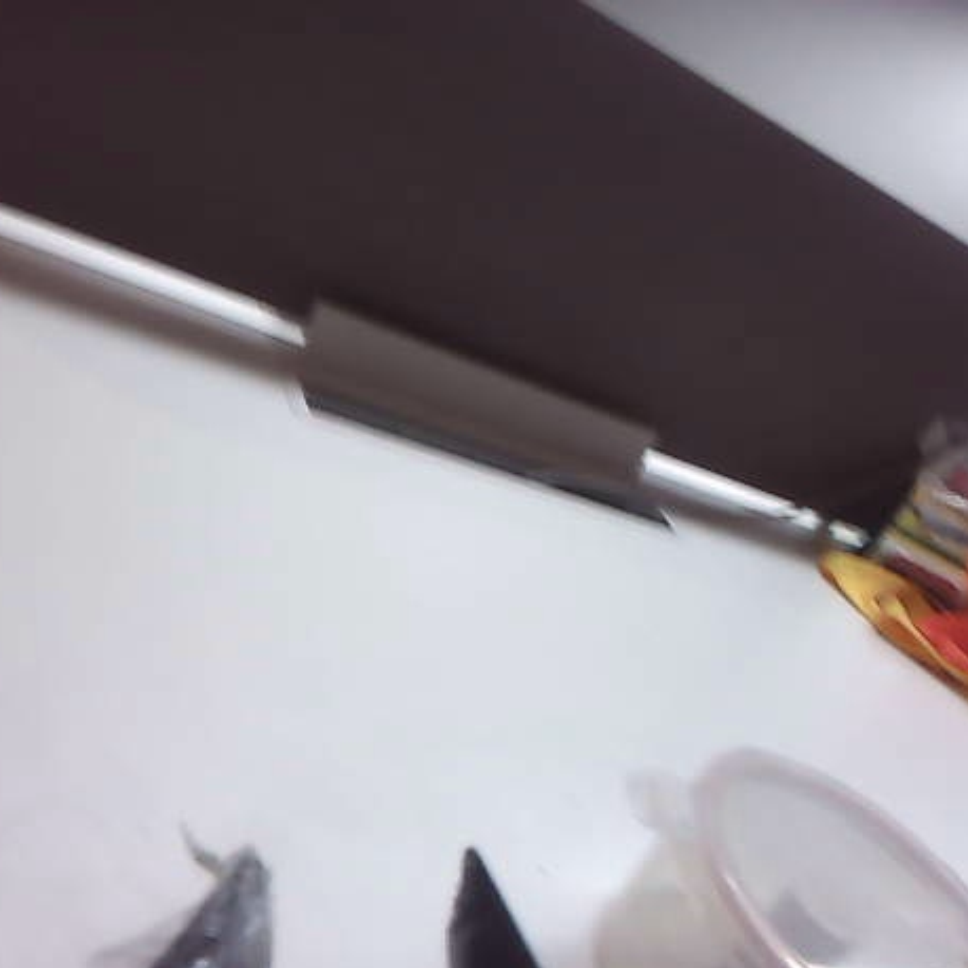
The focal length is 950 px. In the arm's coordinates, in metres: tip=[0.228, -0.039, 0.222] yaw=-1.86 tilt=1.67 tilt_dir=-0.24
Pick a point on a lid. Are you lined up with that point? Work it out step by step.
Lid: pixel (855, 922)
Going straight down, the gripper lands: below the picture
Offset right in the picture ≈ 0.253 m
Offset up in the picture ≈ 0.219 m
Picture right, in the arm's axes = (cos(yaw), sin(yaw)) = (cos(-1.86), sin(-1.86)) = (-0.285, -0.958)
Picture up, in the arm's axes = (-sin(yaw), cos(yaw)) = (0.958, -0.285)
Move = offset right * picture right + offset up * picture up = 0.253 * (-0.285, -0.958) + 0.219 * (0.958, -0.285) = (0.138, -0.305) m
New position = tip + move = (0.228, -0.039) + (0.138, -0.305) = (0.366, -0.344) m
Length of the move = sqrt(0.138^2 + (-0.305)^2) = 0.335 m
Lined up (within 0.02 m)? 0.335 >= 0.02, so no
